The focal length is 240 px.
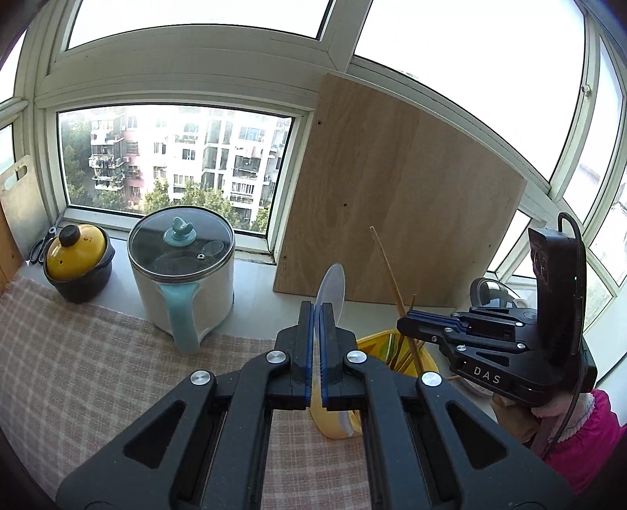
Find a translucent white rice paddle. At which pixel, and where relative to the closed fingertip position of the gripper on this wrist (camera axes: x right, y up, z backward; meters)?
(332, 285), offset (0.012, 0.011, -0.023)

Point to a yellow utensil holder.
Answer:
(372, 345)

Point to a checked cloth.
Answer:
[78, 361]

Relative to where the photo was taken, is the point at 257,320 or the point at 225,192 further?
the point at 225,192

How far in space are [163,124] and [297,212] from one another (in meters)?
0.343

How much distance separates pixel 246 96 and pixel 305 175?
0.168 meters

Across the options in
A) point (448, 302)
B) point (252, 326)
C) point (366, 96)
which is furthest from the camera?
point (448, 302)

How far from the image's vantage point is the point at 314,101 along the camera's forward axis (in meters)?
0.340

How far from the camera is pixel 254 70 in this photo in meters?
0.296

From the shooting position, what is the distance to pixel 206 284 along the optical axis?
0.948 ft

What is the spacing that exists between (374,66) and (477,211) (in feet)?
1.233

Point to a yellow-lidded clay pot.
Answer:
(78, 259)

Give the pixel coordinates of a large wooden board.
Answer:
(396,204)

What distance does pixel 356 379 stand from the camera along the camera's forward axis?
0.072m

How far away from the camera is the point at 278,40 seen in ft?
0.893

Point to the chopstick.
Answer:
(386, 263)

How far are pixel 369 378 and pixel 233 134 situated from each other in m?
0.476

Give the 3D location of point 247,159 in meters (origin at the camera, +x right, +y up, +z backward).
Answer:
(-0.137, 0.181, -0.460)

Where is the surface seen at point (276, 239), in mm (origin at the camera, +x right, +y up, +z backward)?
(-85, 18, -541)

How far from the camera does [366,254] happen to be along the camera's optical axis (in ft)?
1.530

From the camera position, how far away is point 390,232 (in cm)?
44.8

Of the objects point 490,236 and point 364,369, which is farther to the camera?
point 490,236

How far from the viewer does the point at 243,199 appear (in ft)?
1.694
